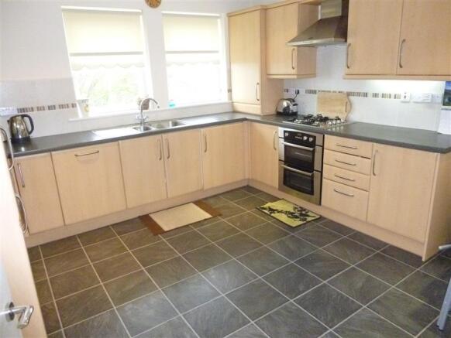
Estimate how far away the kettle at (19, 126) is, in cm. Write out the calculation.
Edges: (21, 113), (21, 141)
Actual size ≈ 26.5 cm
Size in pixels = 141 - 113 = 28 px
Focal length ≈ 330 px
Depth = focal length * actual size / size in pixels = 330 * 26.5 / 28 = 312.3 cm
